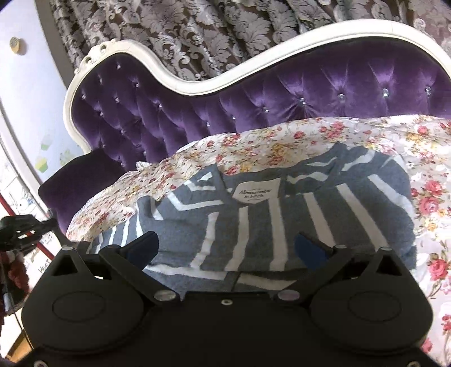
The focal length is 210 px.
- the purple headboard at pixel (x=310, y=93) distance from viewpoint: 14.7 inches
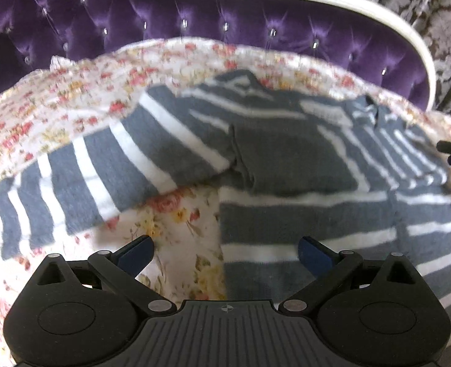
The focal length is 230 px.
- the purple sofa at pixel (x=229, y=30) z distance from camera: 15.6 inches
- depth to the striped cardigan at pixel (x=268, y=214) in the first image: 8.7 inches
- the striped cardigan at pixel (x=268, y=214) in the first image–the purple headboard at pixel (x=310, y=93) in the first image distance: 11.4 inches
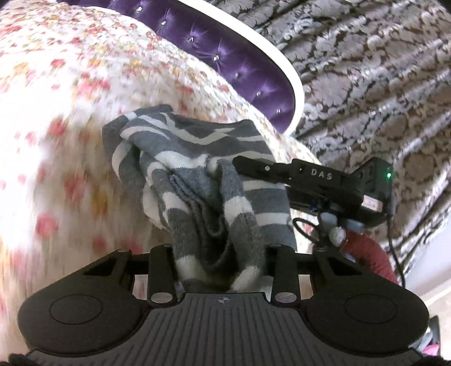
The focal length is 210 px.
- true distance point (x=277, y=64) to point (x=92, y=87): 22.2 inches
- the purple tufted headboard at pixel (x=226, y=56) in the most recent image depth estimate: 20.5 inches
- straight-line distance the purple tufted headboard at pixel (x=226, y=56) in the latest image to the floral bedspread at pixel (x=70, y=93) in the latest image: 18.6 inches
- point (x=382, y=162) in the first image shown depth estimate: 8.3 inches
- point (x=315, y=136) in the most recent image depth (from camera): 30.8 inches
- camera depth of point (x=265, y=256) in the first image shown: 6.9 inches
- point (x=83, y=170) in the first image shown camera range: 25.5 inches
